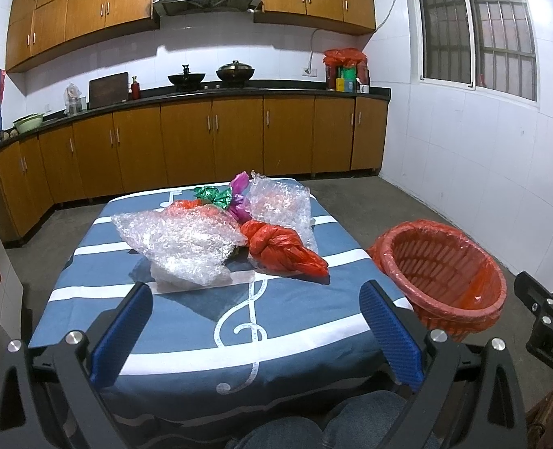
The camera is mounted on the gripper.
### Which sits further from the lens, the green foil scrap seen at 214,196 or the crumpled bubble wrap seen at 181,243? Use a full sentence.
Of the crumpled bubble wrap seen at 181,243 and the green foil scrap seen at 214,196, the one farther from the camera is the green foil scrap.

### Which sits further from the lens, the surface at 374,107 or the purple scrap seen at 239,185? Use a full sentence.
Of the purple scrap seen at 239,185 and the surface at 374,107, the one farther from the camera is the surface at 374,107.

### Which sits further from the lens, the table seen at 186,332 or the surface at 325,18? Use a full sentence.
Of the surface at 325,18 and the table seen at 186,332, the one farther from the camera is the surface at 325,18.

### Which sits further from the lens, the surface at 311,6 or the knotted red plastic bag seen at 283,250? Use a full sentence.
Of the knotted red plastic bag seen at 283,250 and the surface at 311,6, the one farther from the camera is the surface at 311,6.

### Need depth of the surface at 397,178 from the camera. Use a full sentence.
The z-distance from the camera to the surface at 397,178 is 205 cm.

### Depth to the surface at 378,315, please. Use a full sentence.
From where the picture was taken, the surface at 378,315 is about 10 cm away.

